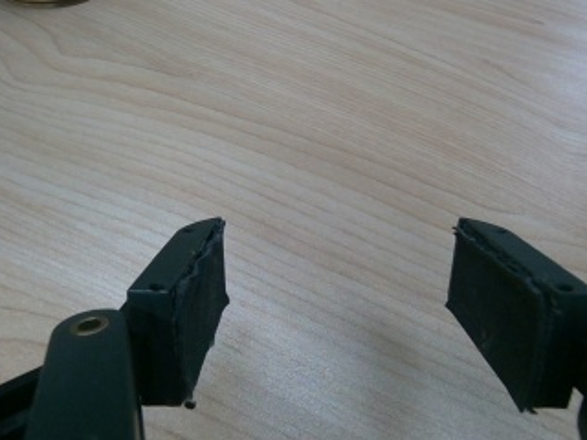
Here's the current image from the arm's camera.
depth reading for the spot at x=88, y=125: 17.2 cm
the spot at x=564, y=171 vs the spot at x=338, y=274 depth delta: 3.1 cm
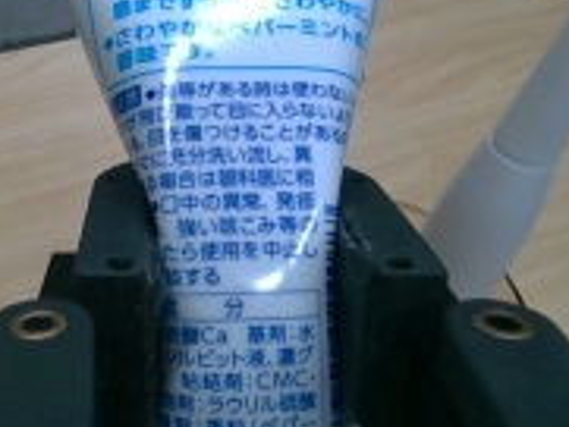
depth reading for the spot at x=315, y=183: 9.1 cm
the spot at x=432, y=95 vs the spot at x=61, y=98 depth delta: 7.0 cm
